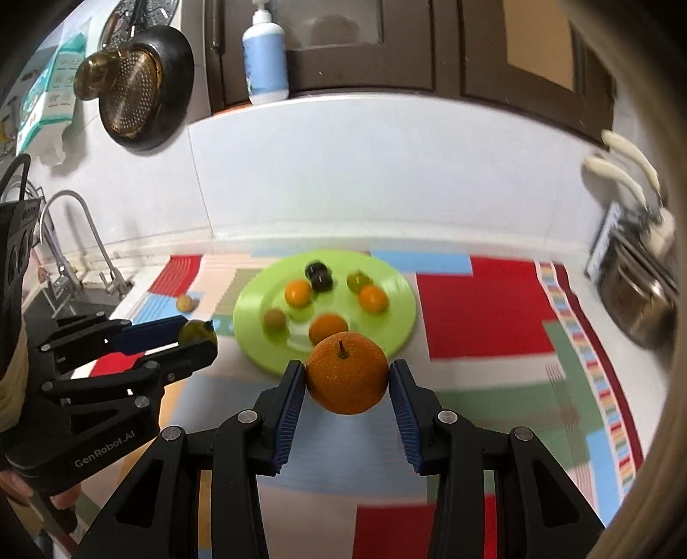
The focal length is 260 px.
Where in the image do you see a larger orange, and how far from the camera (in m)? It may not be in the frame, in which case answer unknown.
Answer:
(348, 373), 0.106 m
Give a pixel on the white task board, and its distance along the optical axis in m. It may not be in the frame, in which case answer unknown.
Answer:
unknown
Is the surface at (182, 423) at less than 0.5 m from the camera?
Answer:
yes
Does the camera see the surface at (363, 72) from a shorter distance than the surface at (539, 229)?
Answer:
yes
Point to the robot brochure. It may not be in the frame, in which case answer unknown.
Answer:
unknown
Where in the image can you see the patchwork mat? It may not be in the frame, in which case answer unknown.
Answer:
(485, 310)
